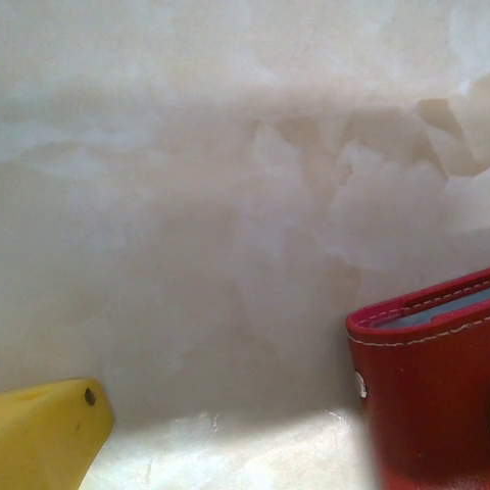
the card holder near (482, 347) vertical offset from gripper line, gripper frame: 1cm up
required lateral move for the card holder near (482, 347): right
